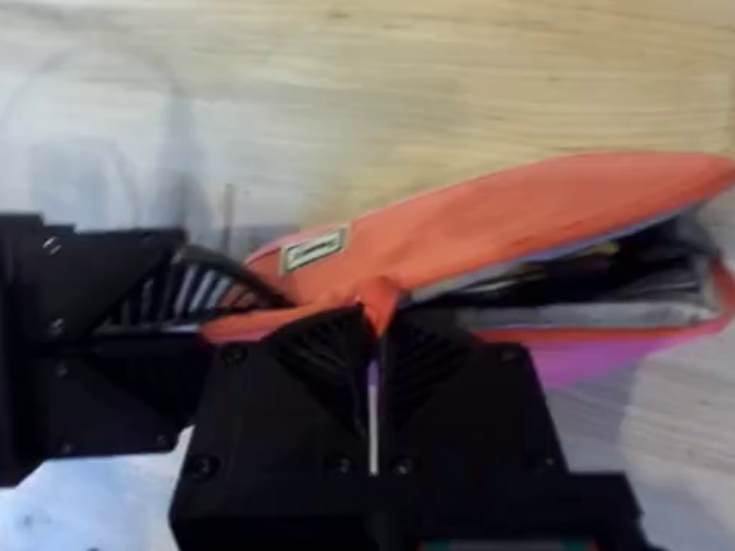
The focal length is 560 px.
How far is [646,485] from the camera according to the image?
0.274 m

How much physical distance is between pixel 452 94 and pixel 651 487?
22.1cm

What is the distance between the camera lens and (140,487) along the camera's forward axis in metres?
0.355

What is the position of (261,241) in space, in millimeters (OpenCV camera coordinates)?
(-62, -20, 326)

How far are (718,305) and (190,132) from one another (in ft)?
0.945

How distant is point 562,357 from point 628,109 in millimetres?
135

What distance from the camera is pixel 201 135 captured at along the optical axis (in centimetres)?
33.4

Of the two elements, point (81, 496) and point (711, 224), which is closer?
point (711, 224)

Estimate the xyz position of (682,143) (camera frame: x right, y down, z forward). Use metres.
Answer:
(0.149, -0.063, 0.265)

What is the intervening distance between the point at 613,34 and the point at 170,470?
349 millimetres

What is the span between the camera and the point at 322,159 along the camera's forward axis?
314 mm

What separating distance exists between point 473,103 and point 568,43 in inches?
2.11

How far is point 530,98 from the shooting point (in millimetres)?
283

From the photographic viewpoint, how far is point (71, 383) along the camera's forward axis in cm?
20.0

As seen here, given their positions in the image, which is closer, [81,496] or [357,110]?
[357,110]

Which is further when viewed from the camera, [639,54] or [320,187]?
[320,187]

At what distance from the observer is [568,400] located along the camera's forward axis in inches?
11.10

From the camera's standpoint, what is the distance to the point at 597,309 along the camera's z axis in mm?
220

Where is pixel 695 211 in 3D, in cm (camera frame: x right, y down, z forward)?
(15.4, -3.0, 26.2)

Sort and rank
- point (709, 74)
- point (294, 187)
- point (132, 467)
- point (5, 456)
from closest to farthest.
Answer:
1. point (5, 456)
2. point (709, 74)
3. point (294, 187)
4. point (132, 467)

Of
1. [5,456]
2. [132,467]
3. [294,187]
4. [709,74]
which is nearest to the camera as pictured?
[5,456]

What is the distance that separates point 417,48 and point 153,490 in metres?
0.307

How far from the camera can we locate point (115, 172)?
0.352 metres
